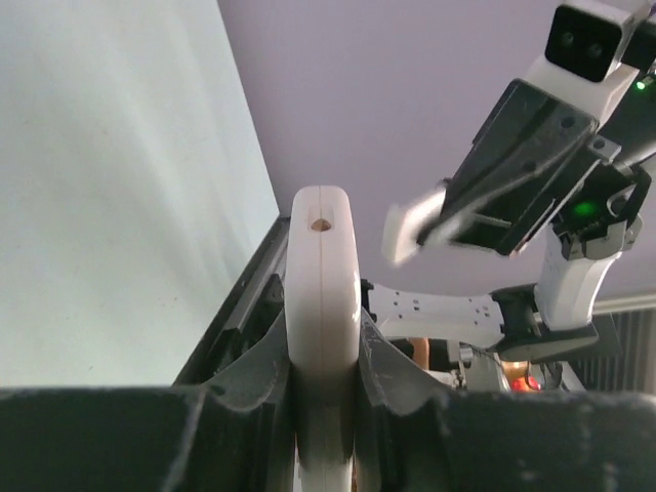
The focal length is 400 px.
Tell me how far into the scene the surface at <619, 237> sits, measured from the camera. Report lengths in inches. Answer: Roughly 13.9 inches
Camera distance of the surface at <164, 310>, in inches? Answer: Roughly 13.9 inches
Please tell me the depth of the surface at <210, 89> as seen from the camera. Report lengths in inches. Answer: Roughly 20.9 inches
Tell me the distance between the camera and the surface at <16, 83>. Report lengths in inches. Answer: Roughly 9.5 inches
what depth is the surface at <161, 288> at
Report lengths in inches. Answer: Roughly 14.0 inches
